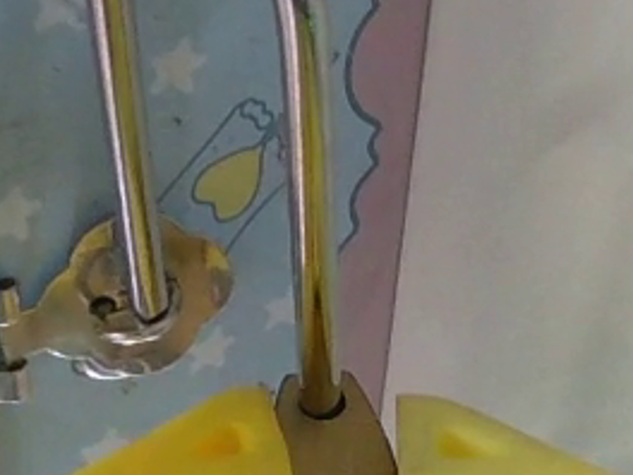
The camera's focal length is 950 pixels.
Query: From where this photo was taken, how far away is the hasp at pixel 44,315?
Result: 10.0 centimetres
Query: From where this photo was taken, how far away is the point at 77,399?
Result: 11.7 centimetres
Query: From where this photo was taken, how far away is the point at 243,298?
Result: 12.5 centimetres
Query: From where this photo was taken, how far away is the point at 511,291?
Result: 11.9 centimetres
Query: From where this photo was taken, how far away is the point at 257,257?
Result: 12.2 centimetres
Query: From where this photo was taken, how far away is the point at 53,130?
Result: 8.8 centimetres
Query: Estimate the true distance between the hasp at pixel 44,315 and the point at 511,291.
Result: 5.6 centimetres
